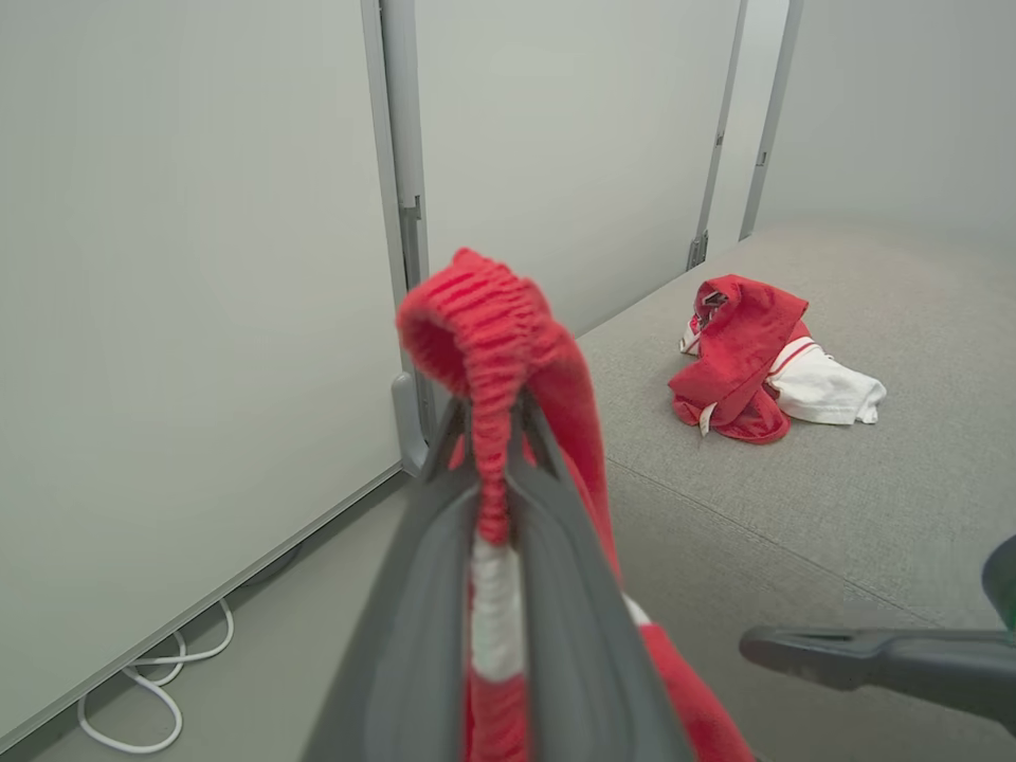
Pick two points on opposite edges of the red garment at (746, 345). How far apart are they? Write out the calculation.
True size ≈ 13.8 cm
Endpoints: (720, 432), (765, 285)
Size in the image = √((765 − 720)² + (432 − 285)²) = 154 px
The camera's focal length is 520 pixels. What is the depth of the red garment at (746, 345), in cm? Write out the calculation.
Depth = focal length × true size / size in the image = 520 × 13.8 / 154 = 46.6 cm
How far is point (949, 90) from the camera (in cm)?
102.3
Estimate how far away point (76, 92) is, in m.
0.405
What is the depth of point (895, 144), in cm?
112.5
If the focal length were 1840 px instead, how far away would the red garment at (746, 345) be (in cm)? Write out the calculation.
Depth = focal length × true size / size in the image = 1840 × 13.8 / 154 = 164.9 cm
